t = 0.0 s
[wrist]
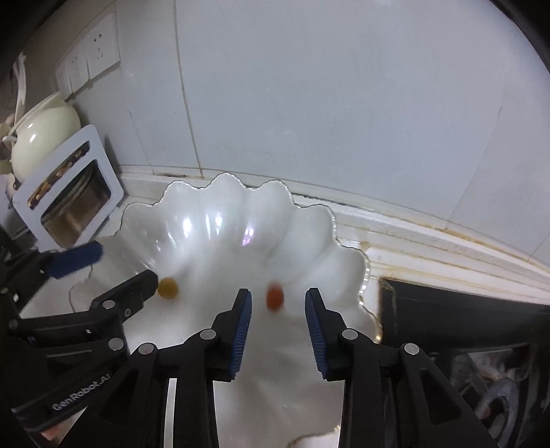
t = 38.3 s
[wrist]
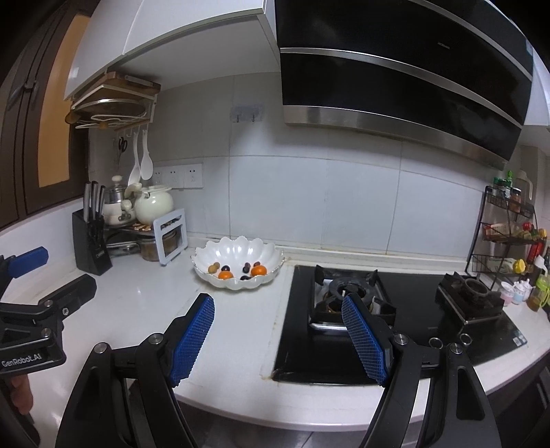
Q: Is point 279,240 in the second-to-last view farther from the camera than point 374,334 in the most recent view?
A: yes
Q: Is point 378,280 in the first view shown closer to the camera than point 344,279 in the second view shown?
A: yes
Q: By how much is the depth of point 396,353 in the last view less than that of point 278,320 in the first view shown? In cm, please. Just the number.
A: 12.8
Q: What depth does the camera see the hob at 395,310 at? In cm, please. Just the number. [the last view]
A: 40.2
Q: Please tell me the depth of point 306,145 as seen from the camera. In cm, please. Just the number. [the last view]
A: 64.0
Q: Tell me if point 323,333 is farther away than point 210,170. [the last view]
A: no
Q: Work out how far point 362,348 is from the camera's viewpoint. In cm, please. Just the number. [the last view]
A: 8.3
